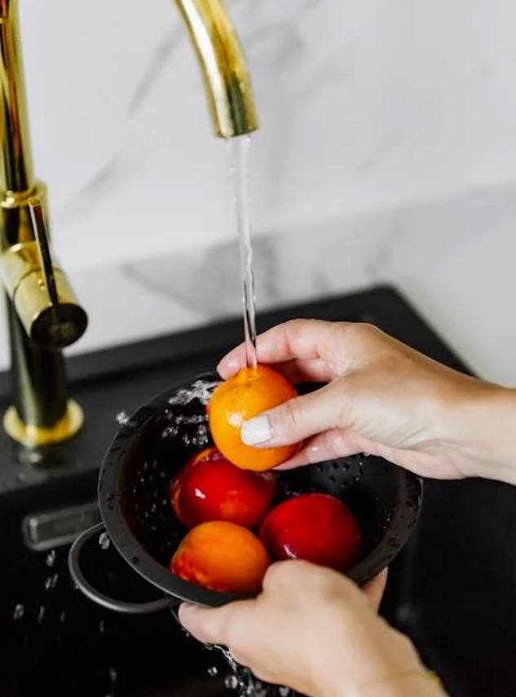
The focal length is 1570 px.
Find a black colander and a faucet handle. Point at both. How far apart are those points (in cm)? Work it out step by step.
Black colander: pixel (164, 532), depth: about 105.8 cm
Faucet handle: pixel (43, 246), depth: about 105.5 cm
Gap across the image: about 21.0 cm
Depth gap = 105.8 - 105.5 = 0.3 cm
Straight-line distance = sqrt(gap across the image^2 + depth gap^2) = sqrt(21.0^2 + 0.3^2) = 21.0 cm
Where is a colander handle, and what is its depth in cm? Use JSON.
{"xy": [100, 595], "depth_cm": 98.6}
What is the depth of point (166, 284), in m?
1.376
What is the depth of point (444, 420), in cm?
101.7
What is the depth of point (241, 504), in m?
1.059
